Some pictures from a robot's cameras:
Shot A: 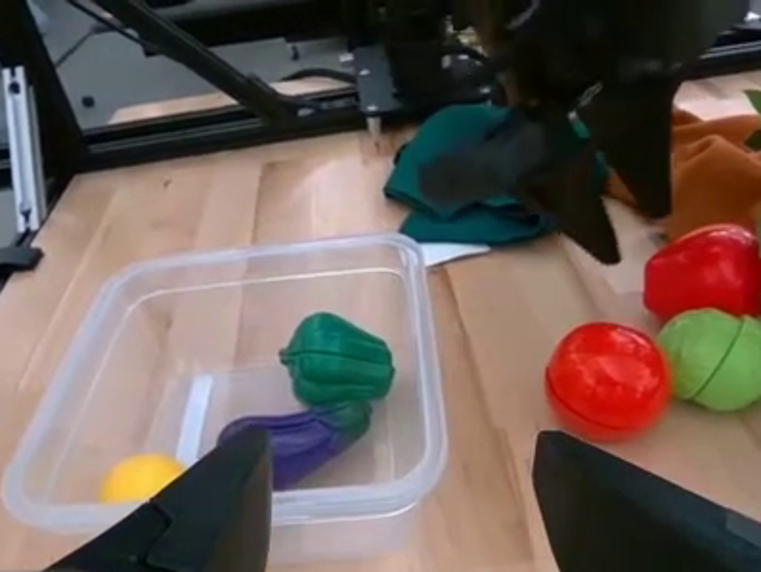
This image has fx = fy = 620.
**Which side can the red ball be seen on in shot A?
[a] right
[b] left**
[a]

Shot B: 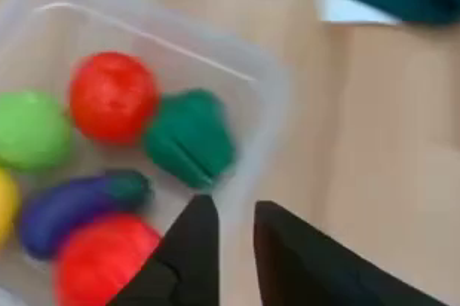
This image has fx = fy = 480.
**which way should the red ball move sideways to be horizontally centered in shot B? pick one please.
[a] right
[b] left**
[a]

